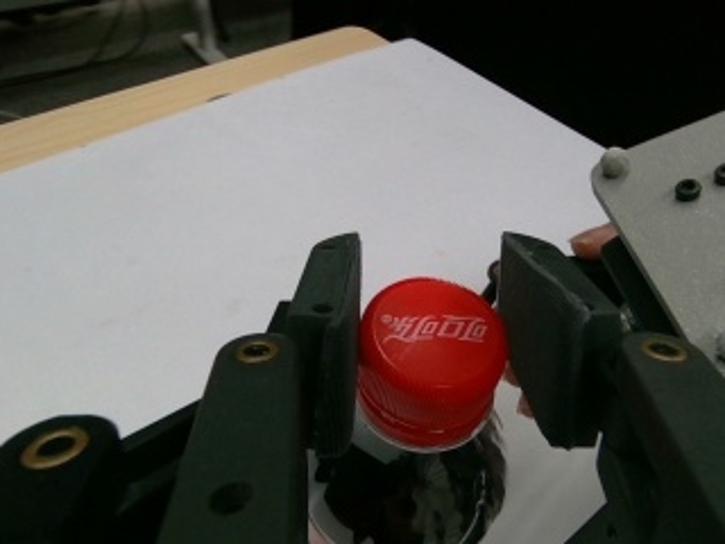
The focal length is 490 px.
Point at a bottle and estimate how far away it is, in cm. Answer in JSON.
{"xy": [365, 493], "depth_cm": 13.1}
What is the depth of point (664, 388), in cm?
6.4
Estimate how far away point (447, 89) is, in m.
0.54
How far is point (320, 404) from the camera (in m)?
0.08
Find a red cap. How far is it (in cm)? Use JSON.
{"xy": [415, 379], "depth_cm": 8.8}
